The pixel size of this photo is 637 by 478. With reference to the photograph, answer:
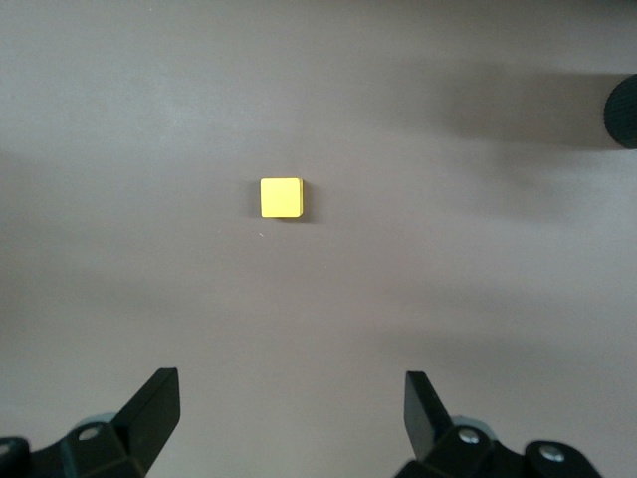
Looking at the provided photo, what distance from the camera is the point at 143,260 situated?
562mm

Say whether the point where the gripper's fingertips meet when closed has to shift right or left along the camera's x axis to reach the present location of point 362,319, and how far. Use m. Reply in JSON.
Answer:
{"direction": "right", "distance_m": 0.071}

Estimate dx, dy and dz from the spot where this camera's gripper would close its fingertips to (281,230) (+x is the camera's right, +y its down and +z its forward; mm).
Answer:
(-45, -74, 381)

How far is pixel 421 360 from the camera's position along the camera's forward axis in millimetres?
559

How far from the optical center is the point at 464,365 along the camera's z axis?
1.827 feet

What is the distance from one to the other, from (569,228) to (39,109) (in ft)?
2.491

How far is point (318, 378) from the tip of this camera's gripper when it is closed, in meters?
0.433

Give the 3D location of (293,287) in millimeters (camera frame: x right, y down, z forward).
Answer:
(-40, 67, 555)

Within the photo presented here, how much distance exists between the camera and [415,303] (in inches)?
21.59

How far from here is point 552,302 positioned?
21.16 inches

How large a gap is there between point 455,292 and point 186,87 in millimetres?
470

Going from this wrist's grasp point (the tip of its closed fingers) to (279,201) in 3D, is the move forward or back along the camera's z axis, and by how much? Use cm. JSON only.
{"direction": "forward", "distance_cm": 32.4}

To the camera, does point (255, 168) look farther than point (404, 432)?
No

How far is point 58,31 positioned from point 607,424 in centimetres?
95.8

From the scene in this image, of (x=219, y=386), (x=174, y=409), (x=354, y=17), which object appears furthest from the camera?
(x=219, y=386)

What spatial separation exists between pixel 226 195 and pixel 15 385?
458mm

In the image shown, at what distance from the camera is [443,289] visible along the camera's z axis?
0.544 m

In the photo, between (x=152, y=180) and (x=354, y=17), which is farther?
(x=152, y=180)

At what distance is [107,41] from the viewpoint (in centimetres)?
52.3

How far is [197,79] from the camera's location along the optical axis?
52.3cm

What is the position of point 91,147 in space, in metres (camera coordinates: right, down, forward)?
(-0.328, -0.132, 0.544)

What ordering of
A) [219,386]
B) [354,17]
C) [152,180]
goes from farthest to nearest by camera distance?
[219,386] > [152,180] > [354,17]

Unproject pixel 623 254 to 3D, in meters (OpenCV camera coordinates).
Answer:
(0.415, 0.019, 0.523)

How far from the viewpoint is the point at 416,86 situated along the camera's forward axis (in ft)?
1.669

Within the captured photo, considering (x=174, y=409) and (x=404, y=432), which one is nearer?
(x=174, y=409)

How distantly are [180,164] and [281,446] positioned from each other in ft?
1.471

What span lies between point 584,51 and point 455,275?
33.3 centimetres
